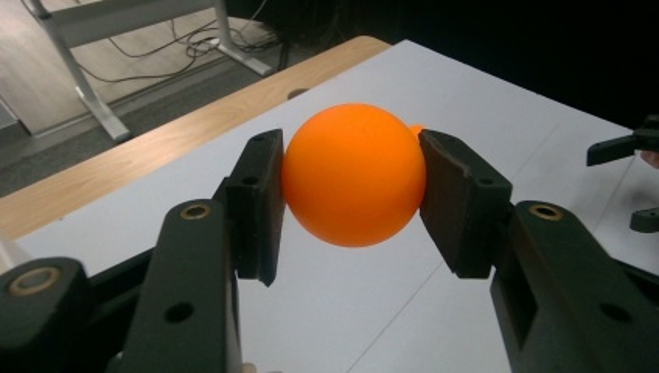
Point (20, 204) appears at a camera distance of 0.37 meters.
Depth-wise, point (103, 176) exceeds point (501, 209) by 0.33 meters.
Given point (162, 59) and point (477, 87), the farther one from the lens is point (162, 59).
Point (3, 160) appears at a camera distance of 1.35 meters.
Going straight from point (103, 176) to point (477, 87) covers 0.54 meters.
